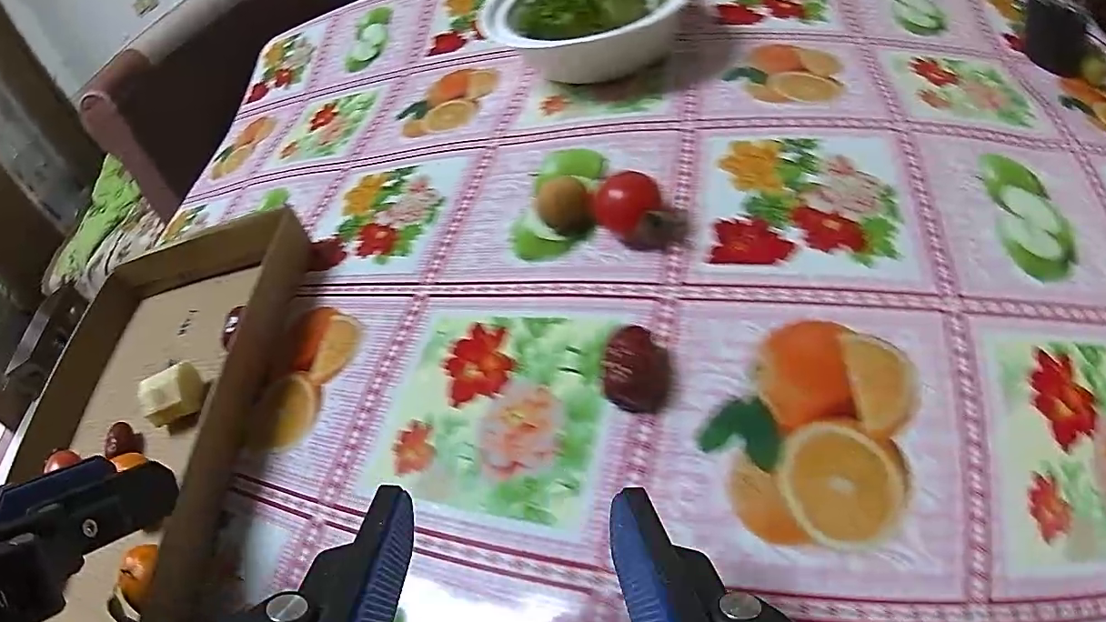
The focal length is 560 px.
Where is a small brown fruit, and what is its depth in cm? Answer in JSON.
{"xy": [563, 205], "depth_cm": 25.6}
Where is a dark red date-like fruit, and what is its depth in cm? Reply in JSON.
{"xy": [632, 365], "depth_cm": 19.2}
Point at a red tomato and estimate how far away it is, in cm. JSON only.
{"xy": [625, 202], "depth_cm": 23.1}
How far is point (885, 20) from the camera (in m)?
0.29
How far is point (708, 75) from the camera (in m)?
0.31
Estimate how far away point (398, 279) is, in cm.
29.1
